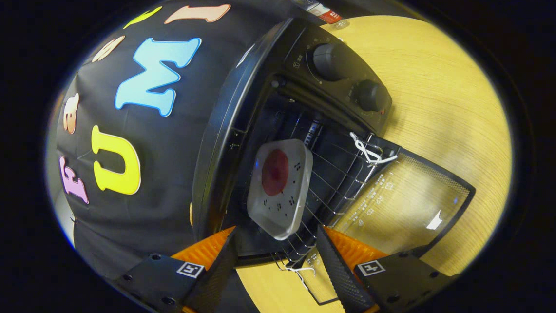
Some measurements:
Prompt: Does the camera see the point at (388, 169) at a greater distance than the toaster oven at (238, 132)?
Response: Yes

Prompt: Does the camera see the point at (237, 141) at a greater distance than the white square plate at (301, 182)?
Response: No

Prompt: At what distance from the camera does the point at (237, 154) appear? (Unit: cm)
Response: 10.5 centimetres

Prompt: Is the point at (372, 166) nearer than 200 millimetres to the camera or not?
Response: Yes

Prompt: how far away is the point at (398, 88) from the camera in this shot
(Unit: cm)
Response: 17.9 centimetres

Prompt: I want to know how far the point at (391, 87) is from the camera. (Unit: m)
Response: 0.191 metres

